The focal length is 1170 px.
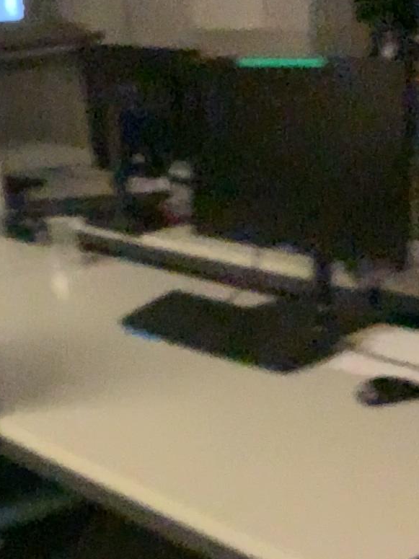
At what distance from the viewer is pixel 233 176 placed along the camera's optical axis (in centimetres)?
236

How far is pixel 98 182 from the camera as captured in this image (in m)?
3.72

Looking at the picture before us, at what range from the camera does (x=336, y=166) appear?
2164 millimetres

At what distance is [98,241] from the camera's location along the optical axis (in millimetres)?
3045

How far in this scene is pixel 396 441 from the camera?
1774mm

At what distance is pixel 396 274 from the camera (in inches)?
84.6

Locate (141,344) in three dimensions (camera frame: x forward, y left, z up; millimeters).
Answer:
(2237, 130, -124)

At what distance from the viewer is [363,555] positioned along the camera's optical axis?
4.77 ft

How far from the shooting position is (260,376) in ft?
6.74

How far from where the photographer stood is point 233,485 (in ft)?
5.39
